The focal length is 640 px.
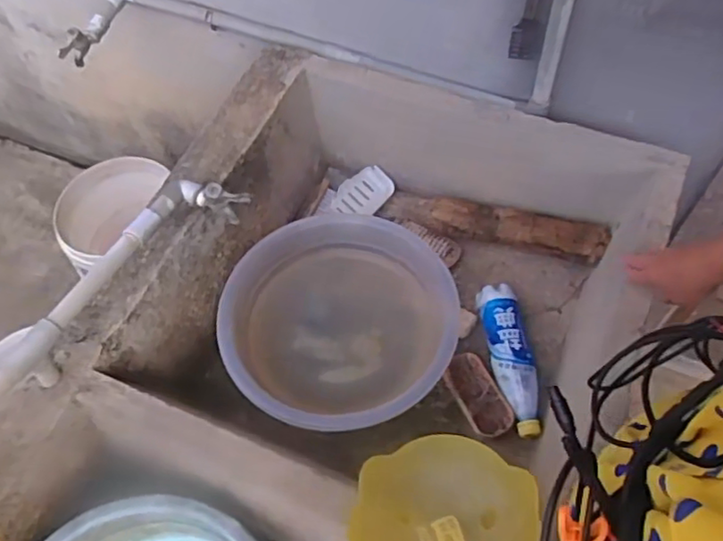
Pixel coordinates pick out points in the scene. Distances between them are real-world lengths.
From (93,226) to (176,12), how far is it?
0.636 m

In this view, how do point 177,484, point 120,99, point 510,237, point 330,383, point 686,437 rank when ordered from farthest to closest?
point 120,99
point 510,237
point 330,383
point 177,484
point 686,437

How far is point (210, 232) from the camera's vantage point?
3.092 ft

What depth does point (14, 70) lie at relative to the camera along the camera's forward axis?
165.9cm

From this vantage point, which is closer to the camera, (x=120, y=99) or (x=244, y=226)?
(x=244, y=226)

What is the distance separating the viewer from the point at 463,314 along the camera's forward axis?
1.023 metres

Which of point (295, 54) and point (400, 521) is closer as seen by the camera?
point (400, 521)

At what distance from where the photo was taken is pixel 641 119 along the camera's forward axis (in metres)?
0.967

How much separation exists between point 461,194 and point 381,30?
1.005 feet

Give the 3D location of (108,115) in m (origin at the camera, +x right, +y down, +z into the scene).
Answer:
(-0.651, -0.400, 1.636)

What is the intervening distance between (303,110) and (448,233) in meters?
0.324

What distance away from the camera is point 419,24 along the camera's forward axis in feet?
3.299

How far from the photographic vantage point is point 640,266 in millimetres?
816

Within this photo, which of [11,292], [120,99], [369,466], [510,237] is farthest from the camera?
[11,292]

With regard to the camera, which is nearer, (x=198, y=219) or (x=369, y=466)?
(x=369, y=466)

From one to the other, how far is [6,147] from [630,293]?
1.960m

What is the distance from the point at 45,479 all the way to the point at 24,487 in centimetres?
2.9

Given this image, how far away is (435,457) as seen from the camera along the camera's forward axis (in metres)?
0.677

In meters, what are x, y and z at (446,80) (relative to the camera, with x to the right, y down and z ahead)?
(0.143, -0.320, 1.069)

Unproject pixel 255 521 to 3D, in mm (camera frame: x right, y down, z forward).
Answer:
(-142, 337, 851)

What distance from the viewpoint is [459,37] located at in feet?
3.282

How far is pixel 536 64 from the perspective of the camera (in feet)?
3.120

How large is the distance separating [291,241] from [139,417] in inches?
14.75
